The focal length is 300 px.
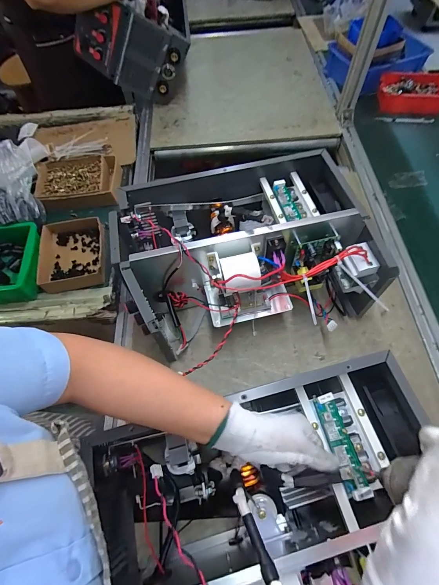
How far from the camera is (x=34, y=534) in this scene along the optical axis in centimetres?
20.1

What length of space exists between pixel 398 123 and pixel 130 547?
1287 millimetres

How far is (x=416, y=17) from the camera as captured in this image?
1.41 m

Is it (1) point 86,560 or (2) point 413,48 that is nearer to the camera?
(1) point 86,560

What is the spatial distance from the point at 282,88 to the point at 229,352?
1048 millimetres

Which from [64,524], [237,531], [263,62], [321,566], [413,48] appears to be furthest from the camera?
[263,62]

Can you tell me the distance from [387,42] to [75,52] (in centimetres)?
102.4

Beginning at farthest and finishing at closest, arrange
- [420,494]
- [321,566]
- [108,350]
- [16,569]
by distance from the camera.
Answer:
1. [321,566]
2. [108,350]
3. [16,569]
4. [420,494]

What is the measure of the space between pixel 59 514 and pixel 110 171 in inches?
33.12

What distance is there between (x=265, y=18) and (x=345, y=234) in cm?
148.6

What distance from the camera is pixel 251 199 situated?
639 millimetres

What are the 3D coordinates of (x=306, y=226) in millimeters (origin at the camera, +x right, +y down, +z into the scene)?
(147, -112, 505)

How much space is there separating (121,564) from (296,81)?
1454mm

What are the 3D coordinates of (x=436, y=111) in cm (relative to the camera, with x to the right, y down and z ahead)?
(70.9, -59.1, 97.0)

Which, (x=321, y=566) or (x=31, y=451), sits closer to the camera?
(x=31, y=451)

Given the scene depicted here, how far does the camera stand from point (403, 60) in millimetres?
1033

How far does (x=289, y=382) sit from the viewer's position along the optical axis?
0.39 meters

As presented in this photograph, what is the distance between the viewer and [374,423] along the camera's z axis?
40.8 cm

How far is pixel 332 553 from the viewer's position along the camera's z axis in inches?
11.97

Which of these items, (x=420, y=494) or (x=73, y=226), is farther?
(x=73, y=226)

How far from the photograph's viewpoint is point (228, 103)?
43.73 inches

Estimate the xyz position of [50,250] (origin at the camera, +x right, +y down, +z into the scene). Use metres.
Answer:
(-0.413, -0.102, 0.726)

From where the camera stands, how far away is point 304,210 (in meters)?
0.59
